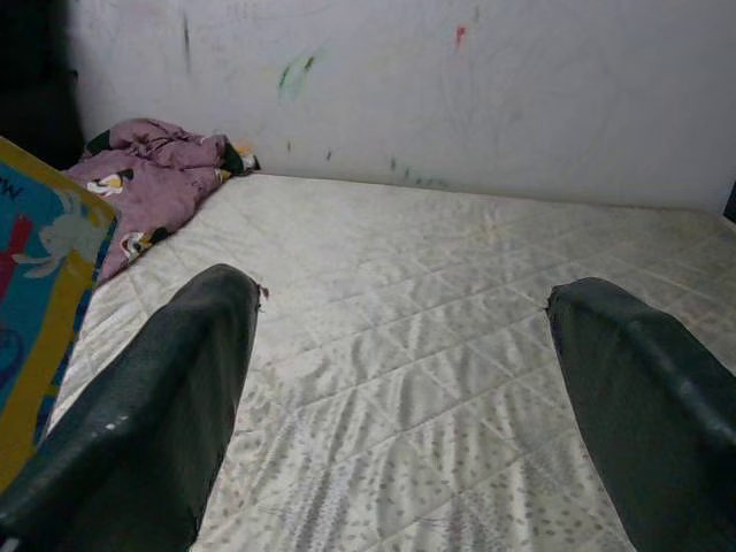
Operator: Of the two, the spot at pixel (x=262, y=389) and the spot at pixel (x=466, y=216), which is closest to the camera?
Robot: the spot at pixel (x=262, y=389)
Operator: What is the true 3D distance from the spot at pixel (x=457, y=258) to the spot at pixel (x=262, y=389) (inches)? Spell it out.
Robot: nineteen inches
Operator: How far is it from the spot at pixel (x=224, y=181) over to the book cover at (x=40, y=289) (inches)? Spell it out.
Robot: forty-three inches
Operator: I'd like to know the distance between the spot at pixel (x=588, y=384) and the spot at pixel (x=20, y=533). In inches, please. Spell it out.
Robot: three inches
